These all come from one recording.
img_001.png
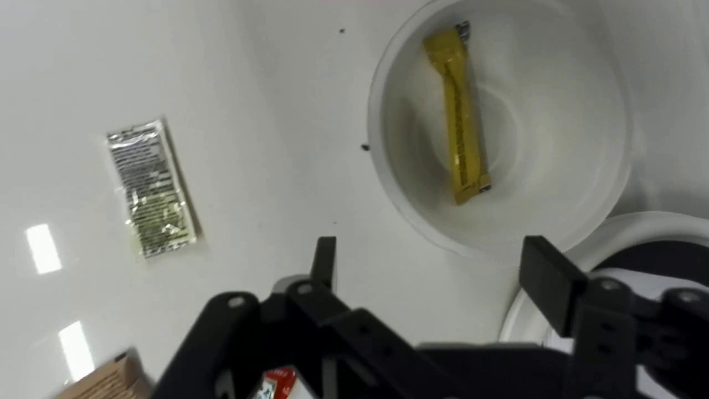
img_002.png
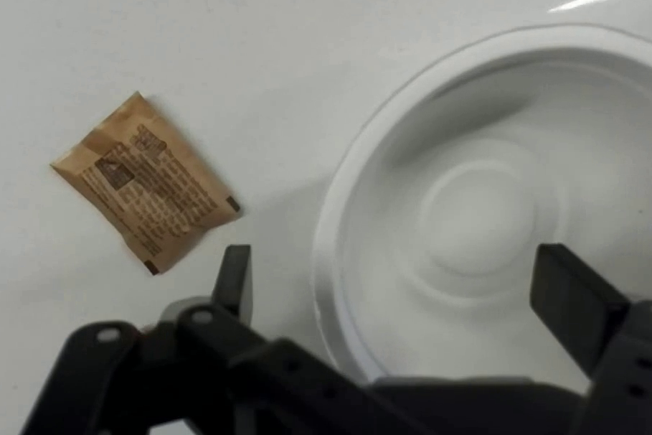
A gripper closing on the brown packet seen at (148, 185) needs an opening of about 6 cm.
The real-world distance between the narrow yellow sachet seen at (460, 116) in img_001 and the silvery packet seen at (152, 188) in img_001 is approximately 20 cm.
